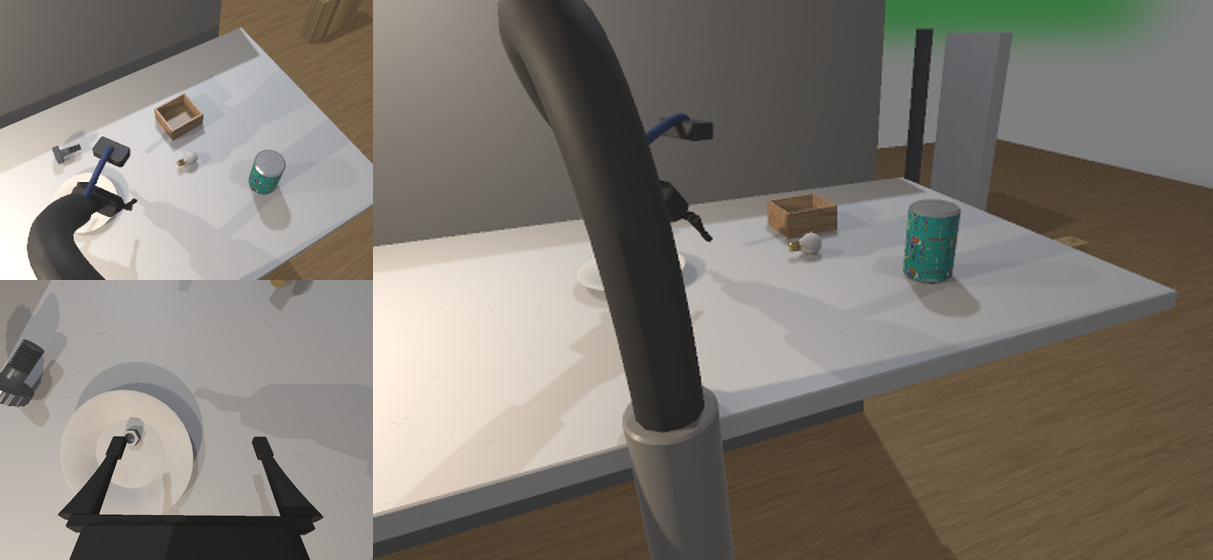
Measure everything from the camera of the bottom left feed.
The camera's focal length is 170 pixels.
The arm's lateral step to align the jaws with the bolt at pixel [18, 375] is 18.9 centimeters to the left.
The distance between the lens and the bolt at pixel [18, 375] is 18.5 centimeters.
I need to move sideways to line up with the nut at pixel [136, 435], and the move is 6.2 centimeters to the left.
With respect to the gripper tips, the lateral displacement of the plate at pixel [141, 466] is 6.0 centimeters to the left.
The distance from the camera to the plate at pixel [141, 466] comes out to 21.4 centimeters.
